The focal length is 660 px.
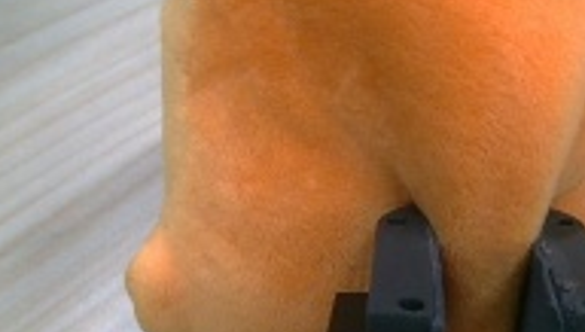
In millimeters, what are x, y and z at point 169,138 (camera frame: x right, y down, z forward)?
(-20, -4, 116)

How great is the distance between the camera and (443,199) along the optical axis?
90 mm

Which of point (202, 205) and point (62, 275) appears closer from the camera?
point (202, 205)

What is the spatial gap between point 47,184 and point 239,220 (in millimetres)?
103

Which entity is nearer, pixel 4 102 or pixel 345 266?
pixel 345 266

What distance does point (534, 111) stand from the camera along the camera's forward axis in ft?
0.266

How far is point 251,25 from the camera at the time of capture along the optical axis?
9.8 cm

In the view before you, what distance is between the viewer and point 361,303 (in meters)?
0.090

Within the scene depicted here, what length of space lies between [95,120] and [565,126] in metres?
0.156

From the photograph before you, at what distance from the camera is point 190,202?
0.369 ft

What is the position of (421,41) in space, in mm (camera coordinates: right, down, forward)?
(17, -16, 84)

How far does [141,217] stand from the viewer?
0.605 feet

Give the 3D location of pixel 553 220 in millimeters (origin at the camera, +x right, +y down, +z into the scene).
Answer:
(39, 8, 94)

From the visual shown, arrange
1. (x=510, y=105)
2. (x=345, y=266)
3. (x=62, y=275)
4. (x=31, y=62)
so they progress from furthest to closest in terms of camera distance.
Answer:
1. (x=31, y=62)
2. (x=62, y=275)
3. (x=345, y=266)
4. (x=510, y=105)

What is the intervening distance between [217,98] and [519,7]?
4.6cm

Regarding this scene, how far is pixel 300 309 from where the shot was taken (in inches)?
4.20

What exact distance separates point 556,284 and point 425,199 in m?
0.023

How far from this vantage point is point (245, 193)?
0.104 meters

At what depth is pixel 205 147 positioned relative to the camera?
10.7 centimetres

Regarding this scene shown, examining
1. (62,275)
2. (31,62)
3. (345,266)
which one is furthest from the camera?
(31,62)

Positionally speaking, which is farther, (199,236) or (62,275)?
(62,275)

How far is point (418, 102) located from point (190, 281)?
54 millimetres
